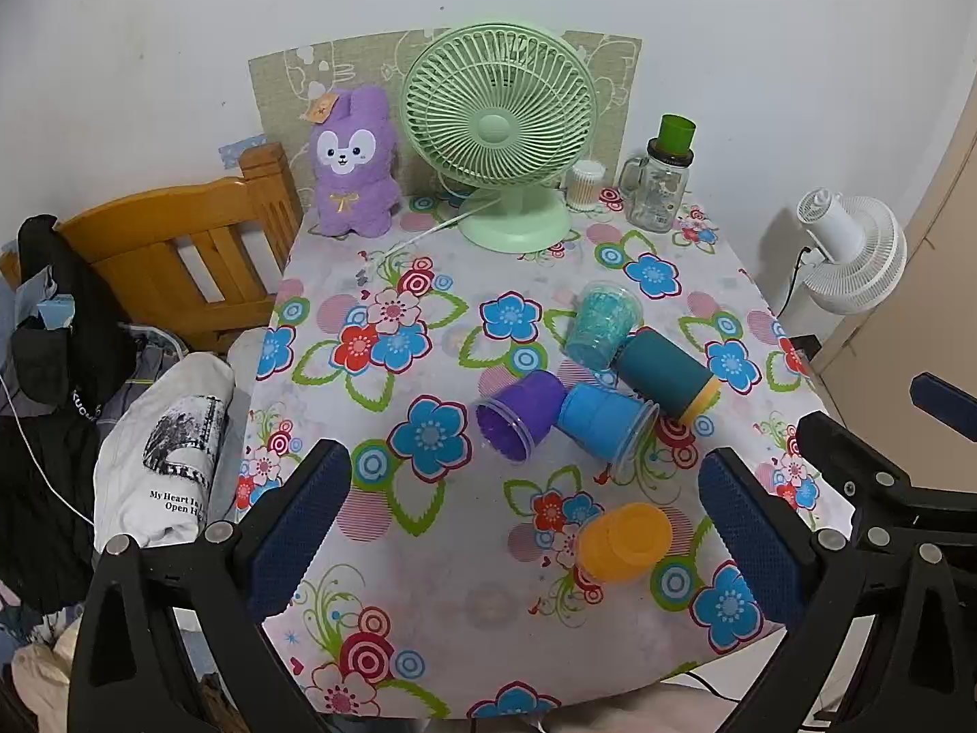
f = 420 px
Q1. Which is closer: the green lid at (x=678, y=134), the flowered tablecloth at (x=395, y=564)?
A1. flowered tablecloth

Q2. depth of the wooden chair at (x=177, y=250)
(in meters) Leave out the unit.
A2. 0.616

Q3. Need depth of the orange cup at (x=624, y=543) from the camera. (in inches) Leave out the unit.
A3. 10.9

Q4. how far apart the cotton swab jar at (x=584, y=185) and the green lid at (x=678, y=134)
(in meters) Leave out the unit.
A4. 0.174

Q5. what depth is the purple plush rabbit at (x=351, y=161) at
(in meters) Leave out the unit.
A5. 0.523

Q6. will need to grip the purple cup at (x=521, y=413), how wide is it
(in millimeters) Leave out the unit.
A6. 59

